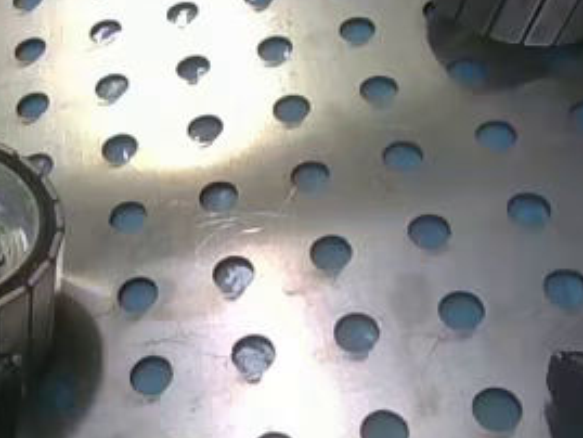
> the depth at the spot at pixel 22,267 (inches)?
The depth at the spot at pixel 22,267 is 4.1in.
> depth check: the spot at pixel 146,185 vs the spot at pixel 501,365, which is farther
Out of the spot at pixel 146,185 and the spot at pixel 501,365, the one further from the camera is the spot at pixel 146,185.
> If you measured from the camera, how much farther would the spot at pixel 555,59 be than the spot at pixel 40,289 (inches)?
The depth of the spot at pixel 555,59 exceeds that of the spot at pixel 40,289 by 1.7in.
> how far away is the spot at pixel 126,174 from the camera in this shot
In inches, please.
The depth of the spot at pixel 126,174 is 5.5in.
